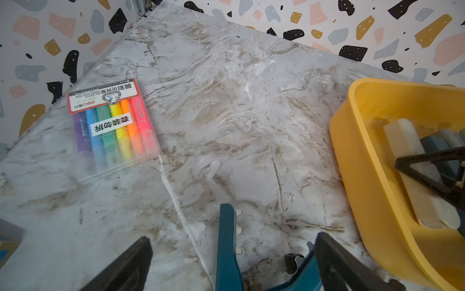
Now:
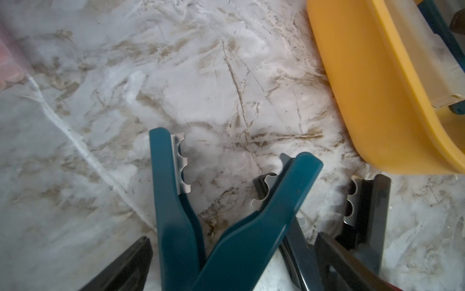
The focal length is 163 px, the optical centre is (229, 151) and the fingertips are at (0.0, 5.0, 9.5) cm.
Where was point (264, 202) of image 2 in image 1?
[293, 277]
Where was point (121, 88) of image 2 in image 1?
[205, 170]
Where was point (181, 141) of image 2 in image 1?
[238, 215]
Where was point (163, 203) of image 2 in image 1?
[223, 258]
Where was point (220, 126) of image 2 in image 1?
[263, 207]
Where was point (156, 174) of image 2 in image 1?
[221, 236]
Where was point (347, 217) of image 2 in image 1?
out of view
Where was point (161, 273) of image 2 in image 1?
out of view
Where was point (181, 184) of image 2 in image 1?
[235, 247]
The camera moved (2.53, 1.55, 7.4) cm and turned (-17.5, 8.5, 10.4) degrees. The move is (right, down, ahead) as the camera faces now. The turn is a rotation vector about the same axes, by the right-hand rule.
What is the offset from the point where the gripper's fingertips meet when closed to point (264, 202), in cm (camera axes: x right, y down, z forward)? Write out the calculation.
Match in image 1: (293, 277)
Lens distortion: small
Corrected for the turn = (293, 277) rotated by (17.5, -8.5, -10.4) degrees = (273, 199)
Shift in x = 273 - 264 = 9 px, too small to triangulate
Depth by eye ~ 10.5 cm
Right of the camera ~ 2.2 cm
Down from the camera ~ 3.1 cm
From the fingertips = (right, down, depth) - fingertips = (2.2, 3.1, 10.5) - (0.0, 5.0, 9.5) = (2.2, -1.9, 1.0) cm
Would the fingertips close on that exact spot? no
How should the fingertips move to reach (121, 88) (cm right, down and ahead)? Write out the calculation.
Match in image 1: (205, 170)
Lens distortion: small
Corrected for the turn = (205, 170) rotated by (17.5, -8.5, -10.4) degrees = (179, 126)
Shift in x = 179 - 121 = 58 px
Pixels from centre = 179 - 229 = -50 px
Depth = (focal length * move right - pixels from centre * move ahead) / shift = (163 * 2.53 - (-50) * 7.4) / 58 = (412.39 - (-370)) / 58 = 782.39 / 58 = 13.5 cm
Right of the camera ~ -8.9 cm
Down from the camera ~ -4.9 cm
From the fingertips = (right, down, depth) - fingertips = (-8.9, -4.9, 13.5) - (0.0, 5.0, 9.5) = (-8.9, -9.9, 4.0) cm
Would the fingertips close on that exact spot? no
